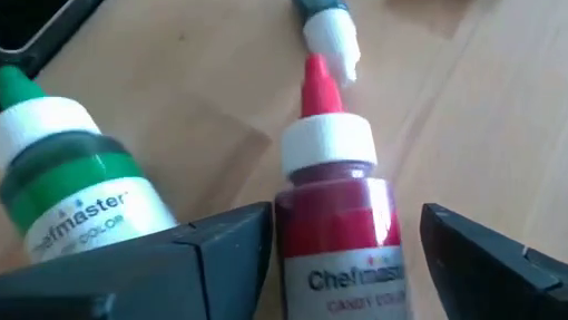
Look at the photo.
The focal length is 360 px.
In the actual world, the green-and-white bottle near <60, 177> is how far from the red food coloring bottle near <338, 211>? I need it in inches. 2.9in
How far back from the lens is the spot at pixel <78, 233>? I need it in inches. 3.7in
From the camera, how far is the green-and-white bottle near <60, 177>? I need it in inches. 3.9in
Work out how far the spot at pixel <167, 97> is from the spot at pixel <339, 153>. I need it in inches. 3.0in
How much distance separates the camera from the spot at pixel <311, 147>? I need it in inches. 3.9in
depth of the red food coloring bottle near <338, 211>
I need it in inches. 3.5in
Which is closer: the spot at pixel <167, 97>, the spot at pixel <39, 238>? the spot at pixel <39, 238>
